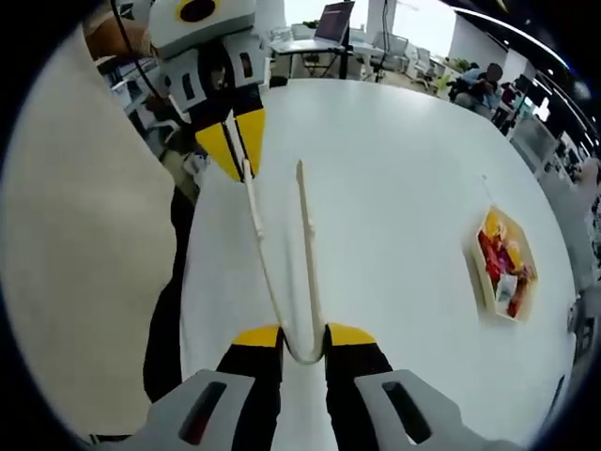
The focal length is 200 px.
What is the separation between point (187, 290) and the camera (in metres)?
0.205

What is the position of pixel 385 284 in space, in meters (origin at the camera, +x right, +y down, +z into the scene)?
(0.094, 0.060, 0.210)

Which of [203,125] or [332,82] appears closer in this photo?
[203,125]

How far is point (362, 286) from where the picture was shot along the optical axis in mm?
210

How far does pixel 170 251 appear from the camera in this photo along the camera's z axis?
204mm

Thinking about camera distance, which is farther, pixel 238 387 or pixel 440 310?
pixel 440 310

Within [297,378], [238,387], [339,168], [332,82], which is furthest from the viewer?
[332,82]

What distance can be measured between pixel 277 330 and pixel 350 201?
0.692 feet

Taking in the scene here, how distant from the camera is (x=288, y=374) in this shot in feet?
0.540

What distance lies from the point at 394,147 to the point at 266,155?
24.4 centimetres

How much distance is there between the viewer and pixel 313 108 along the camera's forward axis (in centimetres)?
40.4

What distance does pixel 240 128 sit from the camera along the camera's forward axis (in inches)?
4.72

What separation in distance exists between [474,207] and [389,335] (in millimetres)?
290

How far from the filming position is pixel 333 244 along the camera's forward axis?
23.5 cm

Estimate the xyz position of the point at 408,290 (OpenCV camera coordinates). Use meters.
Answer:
(0.124, 0.070, 0.205)

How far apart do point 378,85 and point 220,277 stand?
2.446ft

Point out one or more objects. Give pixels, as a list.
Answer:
- open laptop (331, 21)

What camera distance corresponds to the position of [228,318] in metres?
0.192
